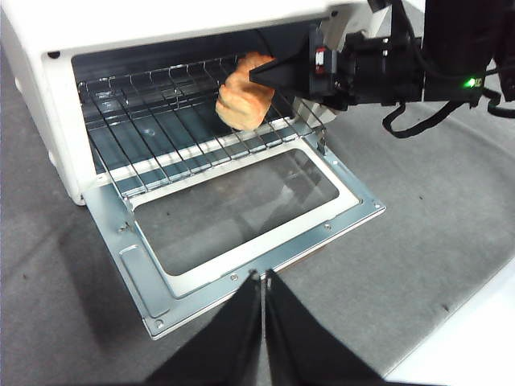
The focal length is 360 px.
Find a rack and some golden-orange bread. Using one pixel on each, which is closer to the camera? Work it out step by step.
Rack: at (156, 130), depth ≈ 44.8 cm
Golden-orange bread: at (244, 100), depth ≈ 38.7 cm
Comparison: 38.7 < 44.8
Answer: golden-orange bread
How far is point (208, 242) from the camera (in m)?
0.40
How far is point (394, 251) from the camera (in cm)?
44.7
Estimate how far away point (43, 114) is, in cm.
29.3
